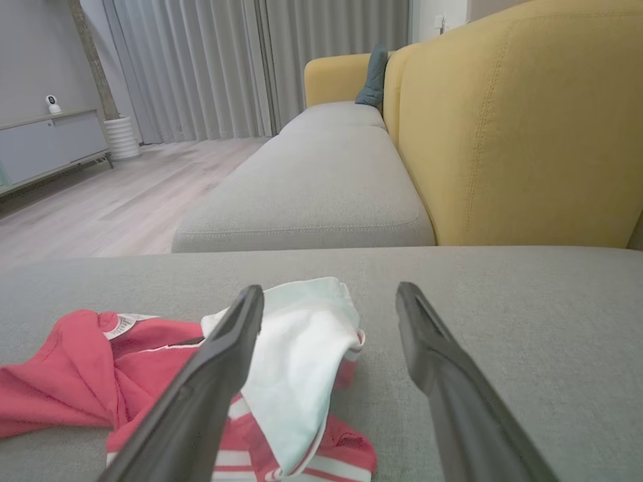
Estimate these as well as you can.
The real-world distance between the spot at pixel (x=27, y=180) and the spot at pixel (x=406, y=56) is approximately 246.7 cm.
Looking at the spot at pixel (x=27, y=180) and the spot at pixel (x=94, y=431), the camera sits closer to the spot at pixel (x=94, y=431).
The actual distance between the spot at pixel (x=239, y=183) and the spot at pixel (x=361, y=407) is close to 71.7 cm.
The depth of the spot at pixel (x=607, y=201) is 51.2 cm.
From the lens, the spot at pixel (x=406, y=56) is about 151.6 cm away.
The distance from the spot at pixel (x=94, y=431) to the spot at pixel (x=607, y=201) is 71.9 cm.
